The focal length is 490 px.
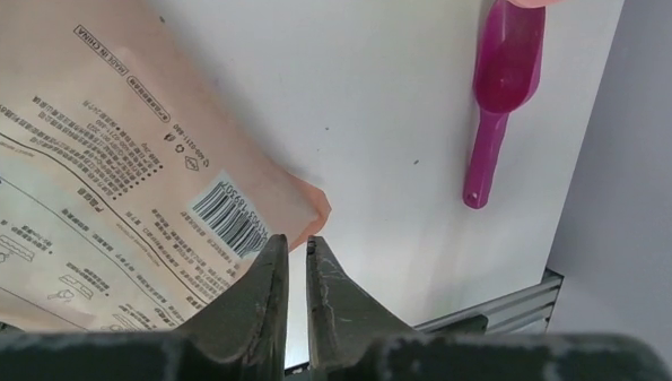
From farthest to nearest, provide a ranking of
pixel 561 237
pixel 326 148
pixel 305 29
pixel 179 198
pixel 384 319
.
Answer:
pixel 561 237 > pixel 326 148 > pixel 305 29 > pixel 179 198 > pixel 384 319

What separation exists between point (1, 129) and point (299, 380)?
348 millimetres

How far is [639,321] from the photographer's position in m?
0.73

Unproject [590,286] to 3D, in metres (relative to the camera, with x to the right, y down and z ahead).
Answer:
(0.390, 0.148, 0.776)

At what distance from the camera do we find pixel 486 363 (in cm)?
3.4

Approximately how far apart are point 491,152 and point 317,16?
0.25 m

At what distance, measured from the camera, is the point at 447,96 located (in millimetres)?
482

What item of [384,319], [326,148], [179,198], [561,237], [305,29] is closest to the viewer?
[384,319]

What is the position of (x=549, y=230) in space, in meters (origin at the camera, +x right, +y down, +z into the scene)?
(0.307, 0.057, 0.724)

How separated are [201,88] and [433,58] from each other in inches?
9.92

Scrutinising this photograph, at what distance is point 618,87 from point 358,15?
512 mm

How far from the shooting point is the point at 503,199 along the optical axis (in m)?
0.61

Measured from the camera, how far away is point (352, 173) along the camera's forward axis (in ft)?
1.42

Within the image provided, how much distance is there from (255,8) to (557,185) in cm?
53.1

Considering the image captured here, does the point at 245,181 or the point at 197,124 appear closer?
the point at 197,124

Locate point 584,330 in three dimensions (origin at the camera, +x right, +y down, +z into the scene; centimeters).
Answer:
(38.8, 22.0, 78.8)

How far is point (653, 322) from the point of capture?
0.71 meters

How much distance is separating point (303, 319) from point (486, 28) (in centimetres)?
32.5

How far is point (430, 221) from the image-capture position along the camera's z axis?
0.53 m

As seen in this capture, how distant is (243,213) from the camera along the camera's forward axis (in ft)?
0.99

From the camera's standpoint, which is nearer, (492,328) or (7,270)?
(7,270)

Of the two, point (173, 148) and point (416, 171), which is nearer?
point (173, 148)

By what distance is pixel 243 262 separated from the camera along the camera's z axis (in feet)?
1.03
